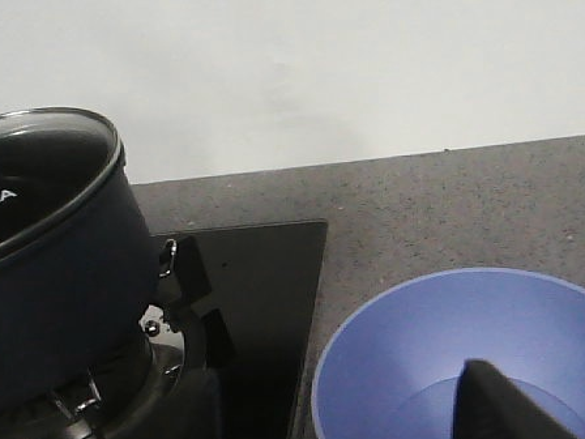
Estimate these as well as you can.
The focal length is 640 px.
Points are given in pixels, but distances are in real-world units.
**From the spot at <106, 204>, how far is the spot at <29, 333>?**
Around 67 mm

**What's the z-distance of the spot at <472, 390> from the camera?**
Around 101 mm

**The spot at <93, 306> is how far from the spot at <472, 390>?**
Around 243 mm

**Do you think the spot at <93, 306> or the spot at <240, 135> is closer to the camera?**
The spot at <93, 306>

**Compute the depth of the spot at <29, 333> in camera coordinates.**
Around 296 mm

**Please report the distance between the lens and the spot at <173, 224>.**
Around 579 mm

**Is the spot at <106, 204> nearer the camera than the spot at <562, 146> is? (yes/no)**
Yes

